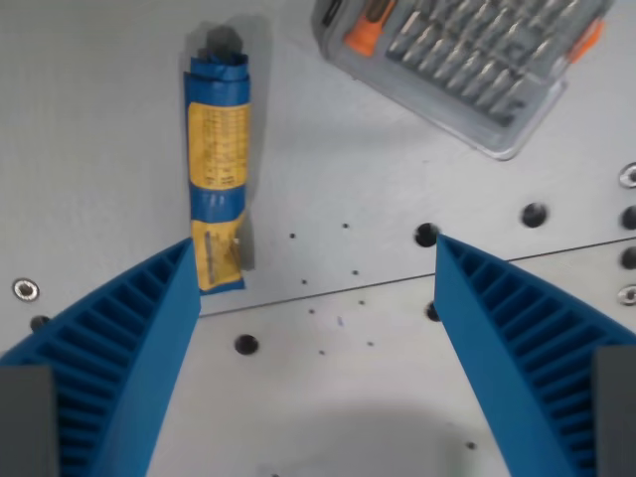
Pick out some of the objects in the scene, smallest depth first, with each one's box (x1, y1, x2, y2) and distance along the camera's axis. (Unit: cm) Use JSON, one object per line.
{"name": "blue and yellow packet", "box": [185, 54, 250, 294], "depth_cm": 32.3}
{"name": "screwdriver bit set case", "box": [318, 0, 612, 160], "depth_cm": 34.1}

